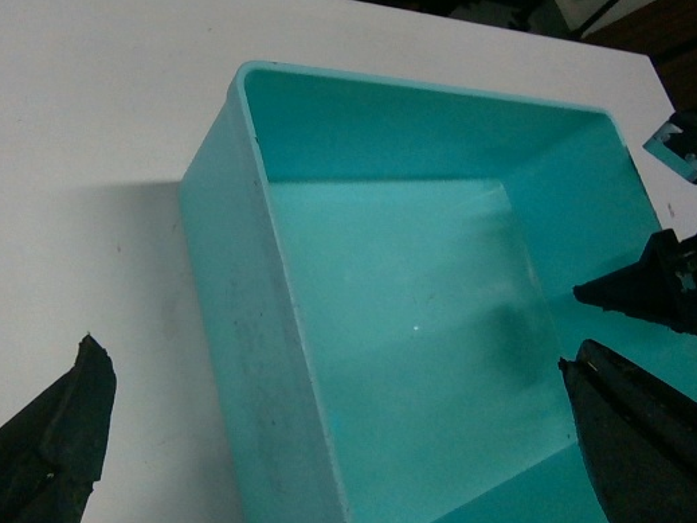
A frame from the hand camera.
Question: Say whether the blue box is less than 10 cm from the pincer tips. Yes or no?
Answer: No

